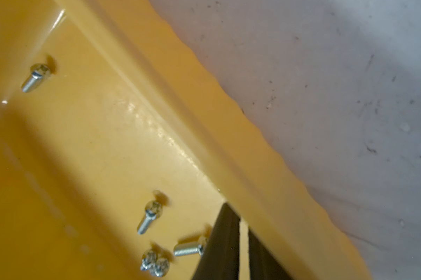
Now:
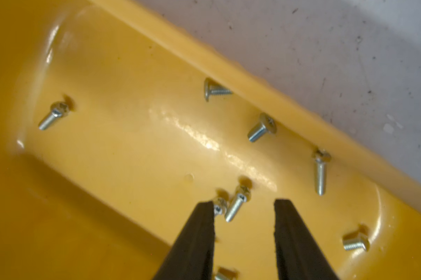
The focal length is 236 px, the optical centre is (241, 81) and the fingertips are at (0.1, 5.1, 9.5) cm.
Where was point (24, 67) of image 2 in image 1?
[23, 33]
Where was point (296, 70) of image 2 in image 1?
[334, 41]
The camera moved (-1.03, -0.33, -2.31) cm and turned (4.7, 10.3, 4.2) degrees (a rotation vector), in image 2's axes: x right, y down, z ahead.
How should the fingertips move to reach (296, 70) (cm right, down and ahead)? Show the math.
Same point in image 1: (334, 41)
Lens distortion: small, but non-square pixels can throw off triangulation
Depth by eye ~ 12.7 cm
Right of the camera = (x - centre x) * depth / focal length = (296 - 241) * 12.7 / 236 = 3.0 cm
Down from the camera = (y - centre y) * depth / focal length = (70 - 81) * 12.7 / 236 = -0.6 cm
Offset = (right, down, depth) - fingertips = (3.0, -0.6, 12.7) - (0.1, 5.1, 9.5) = (2.9, -5.7, 3.2) cm
Would closing now pinch that exact spot? no
